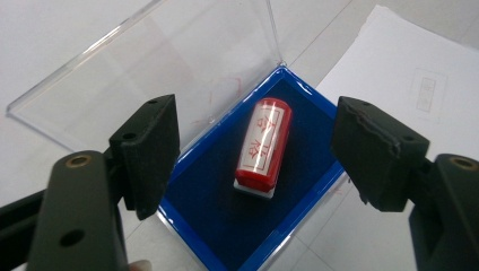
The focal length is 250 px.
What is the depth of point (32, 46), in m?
0.221
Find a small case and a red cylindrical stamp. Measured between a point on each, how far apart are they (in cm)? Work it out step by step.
Small case: at (226, 220), depth ~ 15.0 cm
Red cylindrical stamp: at (262, 147), depth ~ 13.9 cm
Difference in the image plane ~ 5.0 cm
Depth difference = 15.0 - 13.9 = 1.1 cm
Total distance = sqrt(difference in the image plane**2 + depth difference**2) = sqrt(5.0**2 + 1.1**2) = 5.1 cm
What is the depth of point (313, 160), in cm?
16.0
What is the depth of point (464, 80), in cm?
18.8
